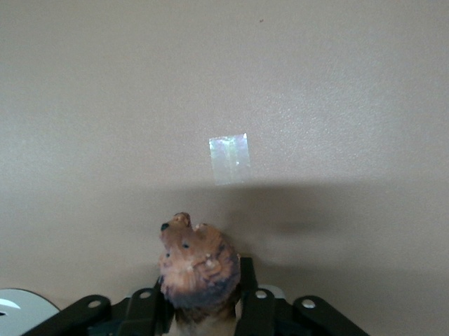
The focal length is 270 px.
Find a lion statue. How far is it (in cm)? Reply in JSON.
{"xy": [196, 265], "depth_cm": 11.2}
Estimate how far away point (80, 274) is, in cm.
19.3
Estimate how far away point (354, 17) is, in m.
0.157
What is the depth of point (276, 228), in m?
0.169
